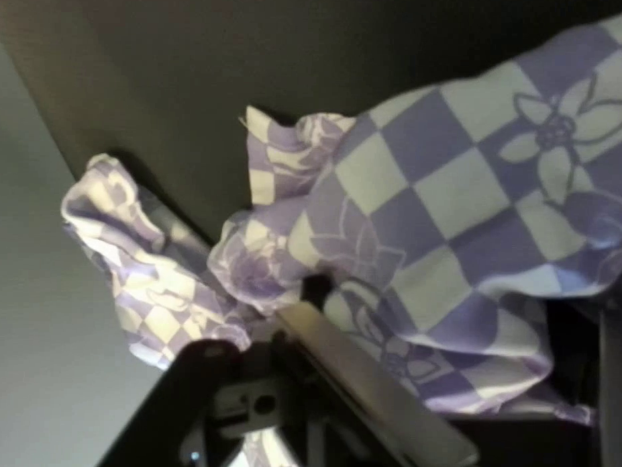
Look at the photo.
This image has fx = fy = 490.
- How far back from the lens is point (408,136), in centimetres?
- About 10.6 centimetres.
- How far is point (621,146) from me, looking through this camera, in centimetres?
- It's about 9.2 centimetres away.
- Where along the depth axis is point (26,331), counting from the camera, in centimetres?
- Its depth is about 25.5 centimetres.
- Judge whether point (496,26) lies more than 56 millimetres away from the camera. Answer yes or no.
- yes
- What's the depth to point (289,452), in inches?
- I'd estimate 3.8 inches.
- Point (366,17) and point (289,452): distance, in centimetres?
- About 10.6 centimetres, straight-line.
